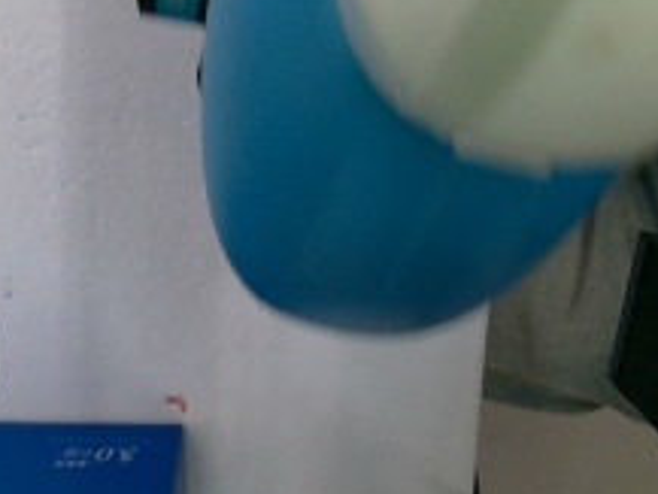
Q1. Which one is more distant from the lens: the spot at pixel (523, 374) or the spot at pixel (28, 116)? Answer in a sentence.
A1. The spot at pixel (523, 374) sits farther back.

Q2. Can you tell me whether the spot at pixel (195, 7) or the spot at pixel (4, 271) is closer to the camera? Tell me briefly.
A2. The spot at pixel (195, 7), by the look of it.

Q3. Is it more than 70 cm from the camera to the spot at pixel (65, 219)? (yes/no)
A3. No.

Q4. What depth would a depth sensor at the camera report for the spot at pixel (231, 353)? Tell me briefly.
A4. 30.1 cm.

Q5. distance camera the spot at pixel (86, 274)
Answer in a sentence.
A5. The camera is 28.4 cm from the spot at pixel (86, 274).

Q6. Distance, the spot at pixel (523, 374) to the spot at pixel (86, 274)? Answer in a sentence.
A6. My estimate is 24.8 cm.

